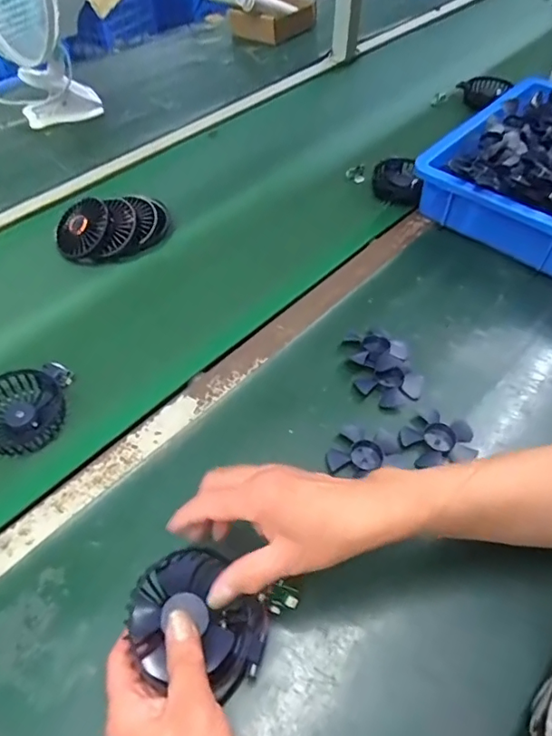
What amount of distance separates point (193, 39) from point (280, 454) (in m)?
1.117

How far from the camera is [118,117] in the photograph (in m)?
0.966

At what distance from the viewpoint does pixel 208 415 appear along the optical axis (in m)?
0.509

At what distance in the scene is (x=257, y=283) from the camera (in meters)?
0.706

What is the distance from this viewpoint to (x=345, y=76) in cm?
114.4

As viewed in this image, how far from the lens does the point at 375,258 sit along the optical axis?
0.679 metres

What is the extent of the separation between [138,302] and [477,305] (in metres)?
0.432

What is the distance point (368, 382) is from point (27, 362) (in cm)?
41.2

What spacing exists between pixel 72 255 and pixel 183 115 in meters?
0.428

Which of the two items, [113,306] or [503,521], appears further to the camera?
[113,306]

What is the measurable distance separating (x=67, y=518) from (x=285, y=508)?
0.749ft

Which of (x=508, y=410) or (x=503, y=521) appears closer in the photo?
(x=503, y=521)

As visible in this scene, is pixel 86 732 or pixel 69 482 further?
pixel 69 482

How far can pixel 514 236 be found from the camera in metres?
0.639

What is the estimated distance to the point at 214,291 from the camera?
70.0 centimetres

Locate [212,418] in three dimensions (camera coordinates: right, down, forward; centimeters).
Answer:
(-6.2, 4.9, 50.4)

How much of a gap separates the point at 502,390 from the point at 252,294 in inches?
13.35

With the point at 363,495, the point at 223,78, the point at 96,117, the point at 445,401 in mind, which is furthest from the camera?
the point at 223,78

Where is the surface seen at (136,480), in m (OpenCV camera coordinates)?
(-0.128, 0.103, 0.471)

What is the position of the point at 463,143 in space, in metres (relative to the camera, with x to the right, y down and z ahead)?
(0.260, -0.311, 0.710)

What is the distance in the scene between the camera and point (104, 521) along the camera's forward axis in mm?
450

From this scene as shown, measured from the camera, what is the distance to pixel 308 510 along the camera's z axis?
13.15 inches

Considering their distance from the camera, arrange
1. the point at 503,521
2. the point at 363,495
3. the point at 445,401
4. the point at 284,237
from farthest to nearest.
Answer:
the point at 284,237 → the point at 445,401 → the point at 503,521 → the point at 363,495
